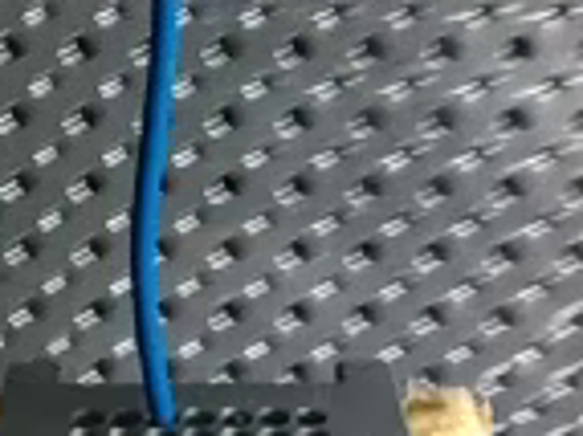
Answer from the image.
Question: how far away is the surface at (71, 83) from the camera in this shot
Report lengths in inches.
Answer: 12.8 in.

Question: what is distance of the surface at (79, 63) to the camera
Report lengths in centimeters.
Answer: 32.4 cm.

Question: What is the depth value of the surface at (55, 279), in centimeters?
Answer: 34.4 cm.

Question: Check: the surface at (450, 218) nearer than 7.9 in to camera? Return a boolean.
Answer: False

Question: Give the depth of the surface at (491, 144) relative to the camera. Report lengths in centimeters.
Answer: 33.6 cm.

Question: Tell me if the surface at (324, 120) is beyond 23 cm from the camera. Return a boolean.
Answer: True

